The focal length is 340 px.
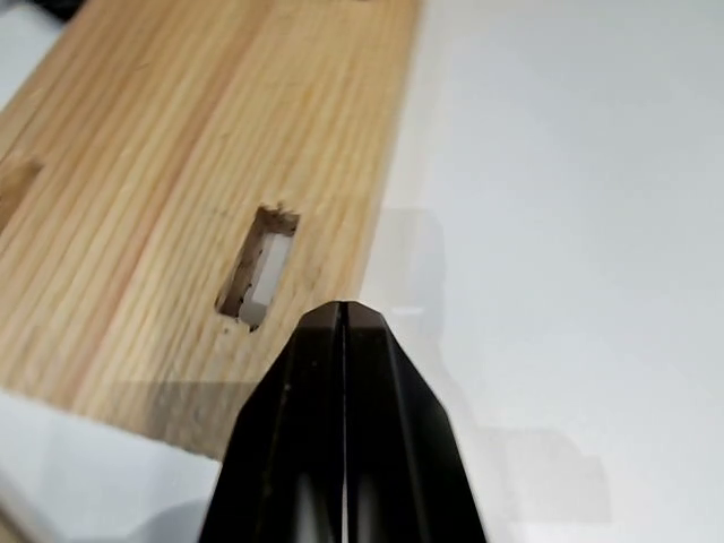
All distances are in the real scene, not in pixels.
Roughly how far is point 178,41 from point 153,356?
0.426 feet

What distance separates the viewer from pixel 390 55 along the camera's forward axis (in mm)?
138

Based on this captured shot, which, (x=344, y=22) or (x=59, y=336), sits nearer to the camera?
(x=59, y=336)

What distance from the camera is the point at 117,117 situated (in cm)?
12.8

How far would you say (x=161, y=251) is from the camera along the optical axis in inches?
4.34

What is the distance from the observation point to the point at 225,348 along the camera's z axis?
0.100 metres

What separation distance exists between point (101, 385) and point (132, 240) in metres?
0.045

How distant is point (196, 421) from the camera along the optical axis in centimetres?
9.2

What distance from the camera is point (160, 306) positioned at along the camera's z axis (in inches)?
4.10

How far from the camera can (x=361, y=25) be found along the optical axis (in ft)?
0.475

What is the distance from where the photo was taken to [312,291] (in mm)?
106

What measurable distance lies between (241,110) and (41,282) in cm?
8.8

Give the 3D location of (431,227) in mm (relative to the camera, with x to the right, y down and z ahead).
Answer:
(32, -26, 138)

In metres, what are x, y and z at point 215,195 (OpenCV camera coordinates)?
(-0.046, -0.033, 0.117)

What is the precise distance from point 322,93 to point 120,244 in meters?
0.090

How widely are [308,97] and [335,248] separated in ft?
0.210

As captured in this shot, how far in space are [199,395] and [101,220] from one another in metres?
0.069

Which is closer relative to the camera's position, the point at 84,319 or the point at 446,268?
the point at 84,319

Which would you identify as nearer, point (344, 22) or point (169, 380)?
point (169, 380)

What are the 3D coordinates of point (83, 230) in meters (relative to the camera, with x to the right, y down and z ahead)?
(-0.087, -0.020, 0.112)

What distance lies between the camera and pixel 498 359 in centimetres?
12.3
